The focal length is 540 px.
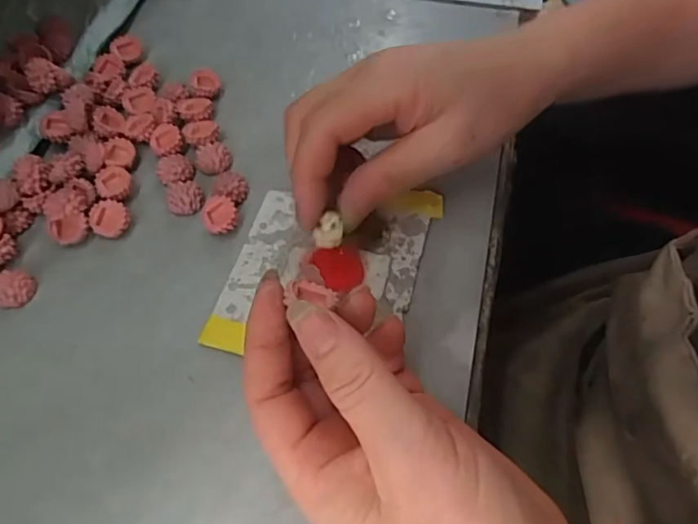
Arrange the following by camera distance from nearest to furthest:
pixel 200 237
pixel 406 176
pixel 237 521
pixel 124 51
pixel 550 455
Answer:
pixel 237 521, pixel 406 176, pixel 200 237, pixel 124 51, pixel 550 455

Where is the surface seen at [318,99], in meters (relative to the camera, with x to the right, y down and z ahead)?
(-0.014, -0.074, 0.243)

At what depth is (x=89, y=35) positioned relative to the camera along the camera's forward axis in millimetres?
347

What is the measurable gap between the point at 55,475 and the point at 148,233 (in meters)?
0.12

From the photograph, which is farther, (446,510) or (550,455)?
(550,455)

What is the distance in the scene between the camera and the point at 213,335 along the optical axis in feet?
0.84

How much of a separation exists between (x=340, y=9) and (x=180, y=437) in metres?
0.30

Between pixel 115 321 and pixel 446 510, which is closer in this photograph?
pixel 446 510

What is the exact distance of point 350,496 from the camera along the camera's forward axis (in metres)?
0.18

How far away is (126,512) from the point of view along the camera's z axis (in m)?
0.22

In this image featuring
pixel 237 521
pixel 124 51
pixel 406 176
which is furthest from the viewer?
pixel 124 51

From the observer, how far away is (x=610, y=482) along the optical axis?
0.967 feet

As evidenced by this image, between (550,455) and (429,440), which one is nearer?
(429,440)

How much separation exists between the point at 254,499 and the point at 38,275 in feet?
0.52

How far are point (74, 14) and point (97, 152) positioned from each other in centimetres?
13.1

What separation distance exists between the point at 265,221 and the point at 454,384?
12.6 centimetres

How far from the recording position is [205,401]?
24.5cm

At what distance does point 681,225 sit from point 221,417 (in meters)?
0.58

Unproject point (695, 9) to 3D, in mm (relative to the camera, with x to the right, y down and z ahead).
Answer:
(174, -127, 271)

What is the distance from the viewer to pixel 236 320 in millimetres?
260

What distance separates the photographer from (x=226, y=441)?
0.774ft

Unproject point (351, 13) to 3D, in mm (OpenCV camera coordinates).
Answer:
(1, -177, 376)

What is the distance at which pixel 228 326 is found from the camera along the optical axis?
0.849ft
